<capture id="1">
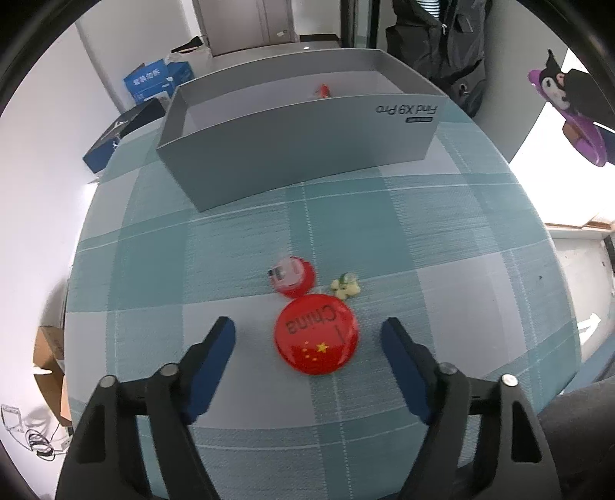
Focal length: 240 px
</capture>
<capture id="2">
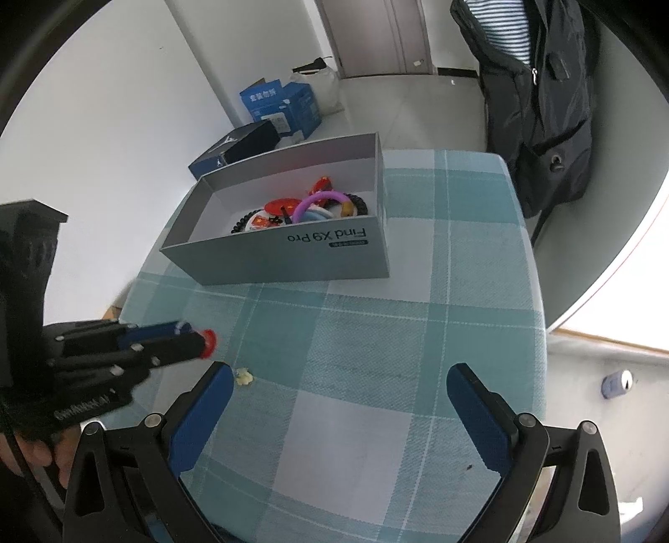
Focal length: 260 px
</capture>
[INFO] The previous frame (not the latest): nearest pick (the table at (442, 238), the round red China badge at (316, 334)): the round red China badge
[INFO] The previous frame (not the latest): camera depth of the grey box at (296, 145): 0.13 m
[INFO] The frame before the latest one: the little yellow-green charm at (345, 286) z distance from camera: 0.12 m
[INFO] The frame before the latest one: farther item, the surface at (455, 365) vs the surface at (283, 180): the surface at (283, 180)
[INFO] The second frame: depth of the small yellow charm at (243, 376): 0.17 m
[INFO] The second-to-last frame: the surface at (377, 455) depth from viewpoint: 0.09 m
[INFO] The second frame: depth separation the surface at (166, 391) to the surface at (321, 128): 1.06 m
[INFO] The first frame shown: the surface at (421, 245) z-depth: 0.14 m
